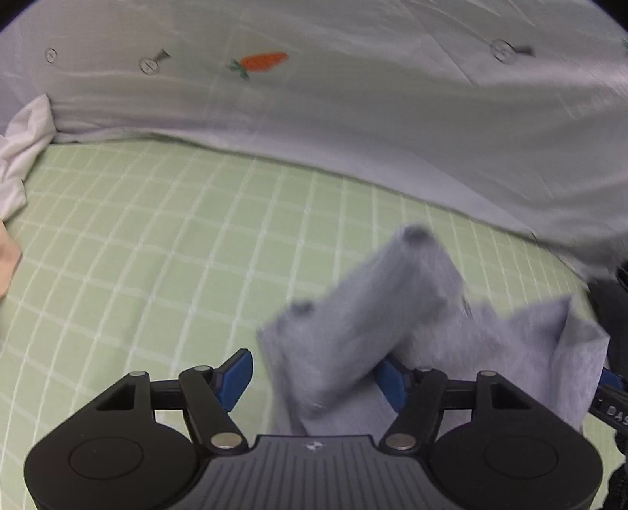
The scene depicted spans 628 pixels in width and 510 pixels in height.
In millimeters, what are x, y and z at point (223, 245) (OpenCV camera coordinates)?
(-84, -9, 267)

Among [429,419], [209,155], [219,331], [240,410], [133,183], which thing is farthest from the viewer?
[209,155]

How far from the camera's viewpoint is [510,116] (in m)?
0.278

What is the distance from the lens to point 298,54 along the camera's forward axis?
0.271 meters

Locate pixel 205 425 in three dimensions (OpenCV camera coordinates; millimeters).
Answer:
(-27, 42, 61)

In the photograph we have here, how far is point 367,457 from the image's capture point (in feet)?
0.167

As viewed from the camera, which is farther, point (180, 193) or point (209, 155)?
point (209, 155)

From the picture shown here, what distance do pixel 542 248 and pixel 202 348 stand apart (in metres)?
0.542

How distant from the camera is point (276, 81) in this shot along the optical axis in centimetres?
30.5

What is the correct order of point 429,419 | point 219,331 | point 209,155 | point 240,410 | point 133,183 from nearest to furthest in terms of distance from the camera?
point 429,419 < point 240,410 < point 219,331 < point 133,183 < point 209,155

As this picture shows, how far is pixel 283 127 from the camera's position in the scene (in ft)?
1.174

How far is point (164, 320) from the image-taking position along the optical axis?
0.212 metres

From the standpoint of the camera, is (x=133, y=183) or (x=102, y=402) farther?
(x=133, y=183)

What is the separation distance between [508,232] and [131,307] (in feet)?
1.677

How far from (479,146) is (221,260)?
349mm

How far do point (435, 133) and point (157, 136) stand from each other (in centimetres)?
37.2

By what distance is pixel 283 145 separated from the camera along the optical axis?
36.7cm

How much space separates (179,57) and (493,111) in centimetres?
38.2

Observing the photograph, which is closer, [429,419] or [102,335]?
[429,419]

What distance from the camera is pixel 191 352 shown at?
0.668ft

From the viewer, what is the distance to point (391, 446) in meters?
0.054

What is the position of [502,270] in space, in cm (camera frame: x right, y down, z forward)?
(25.7, 1.4, 34.4)

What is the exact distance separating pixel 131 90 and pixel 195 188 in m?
0.199
